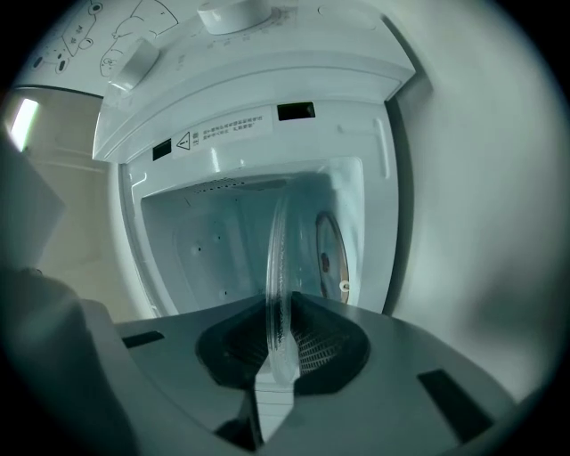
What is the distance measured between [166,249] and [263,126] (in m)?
0.149

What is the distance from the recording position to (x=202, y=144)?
74 mm

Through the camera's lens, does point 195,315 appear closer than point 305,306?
Yes

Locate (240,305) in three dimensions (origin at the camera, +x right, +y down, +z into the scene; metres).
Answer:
(-0.030, 0.051, 0.078)

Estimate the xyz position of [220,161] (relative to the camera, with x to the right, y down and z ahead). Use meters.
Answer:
(-0.043, -0.043, 0.078)

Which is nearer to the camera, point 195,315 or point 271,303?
point 195,315

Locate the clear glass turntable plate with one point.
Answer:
[278, 268]

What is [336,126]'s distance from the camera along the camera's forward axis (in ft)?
0.225

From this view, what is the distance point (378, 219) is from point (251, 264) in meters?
0.356

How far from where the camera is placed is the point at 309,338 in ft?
0.249

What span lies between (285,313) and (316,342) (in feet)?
0.107

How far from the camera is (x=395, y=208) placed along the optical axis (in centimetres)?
7.6

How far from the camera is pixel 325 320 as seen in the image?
2.63 inches

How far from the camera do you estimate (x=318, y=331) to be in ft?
0.229

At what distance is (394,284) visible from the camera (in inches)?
3.75

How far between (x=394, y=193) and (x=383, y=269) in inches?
2.16

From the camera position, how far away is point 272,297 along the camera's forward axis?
92 mm

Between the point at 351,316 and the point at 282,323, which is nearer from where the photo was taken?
the point at 351,316
